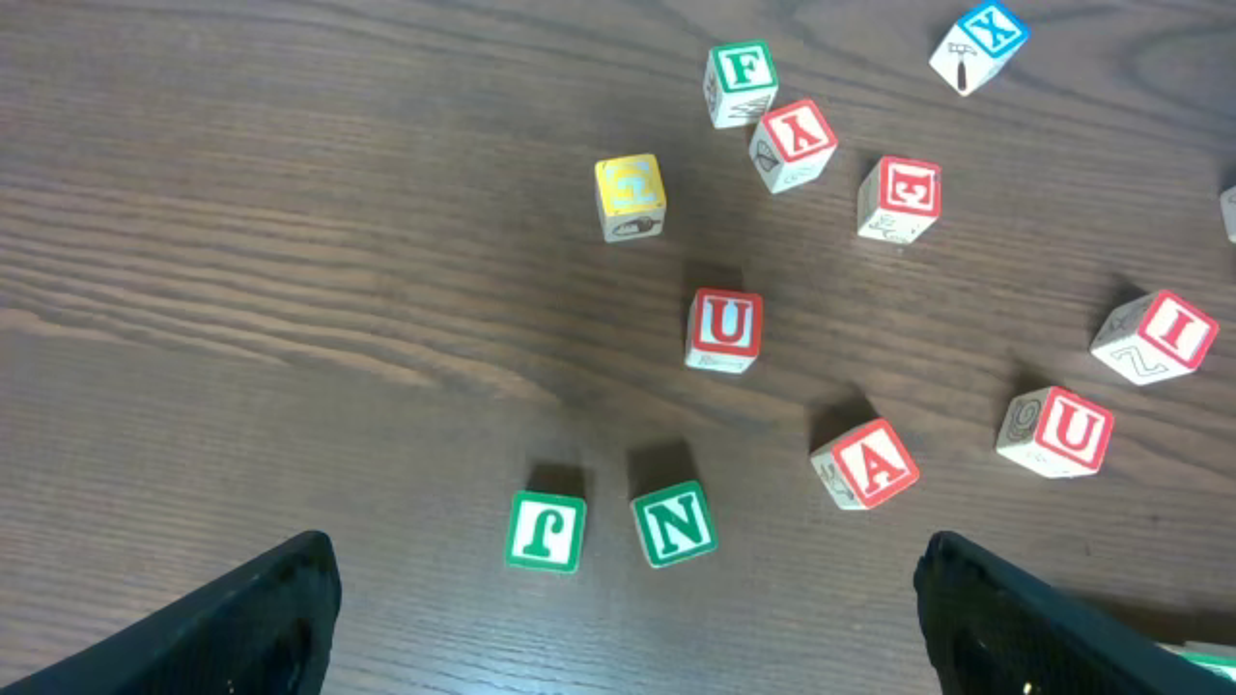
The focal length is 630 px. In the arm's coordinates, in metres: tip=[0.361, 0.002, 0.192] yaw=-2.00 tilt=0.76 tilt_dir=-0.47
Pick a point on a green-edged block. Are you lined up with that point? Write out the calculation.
Green-edged block: at (676, 528)
Going straight down, the gripper lands at: (599, 553)
Offset right in the picture ≈ 0.032 m
Offset up in the picture ≈ 0.010 m
Picture right, in the arm's axes = (cos(yaw), sin(yaw)) = (cos(-2.00), sin(-2.00)) = (-0.416, -0.909)
Picture up, in the arm's axes = (-sin(yaw), cos(yaw)) = (0.909, -0.416)
Move = offset right × picture right + offset up × picture up = 0.032 × (-0.416, -0.909) + 0.010 × (0.909, -0.416) = (-0.004, -0.033) m
Target = tip + move = (0.361, 0.002) + (-0.004, -0.033) = (0.357, -0.031) m
Distance to move = √((-0.004)² + (-0.033)²) = 0.033 m
Lined up (within 0.02 m)? 0.033 ≥ 0.02, so no
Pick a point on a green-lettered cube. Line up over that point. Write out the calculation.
Green-lettered cube: at (740, 70)
Going straight down, the gripper lands at: (599, 553)
Offset right in the picture ≈ 0.067 m
Offset up in the picture ≈ 0.238 m
Picture right, in the arm's axes = (cos(yaw), sin(yaw)) = (cos(-2.00), sin(-2.00)) = (-0.416, -0.909)
Picture up, in the arm's axes = (-sin(yaw), cos(yaw)) = (0.909, -0.416)
Move = offset right × picture right + offset up × picture up = 0.067 × (-0.416, -0.909) + 0.238 × (0.909, -0.416) = (0.188, -0.160) m
Target = tip + move = (0.361, 0.002) + (0.188, -0.160) = (0.549, -0.158) m
Distance to move = √(0.188² + (-0.160)²) = 0.247 m
Lined up already (within 0.02 m)? 0.247 ≥ 0.02, so no
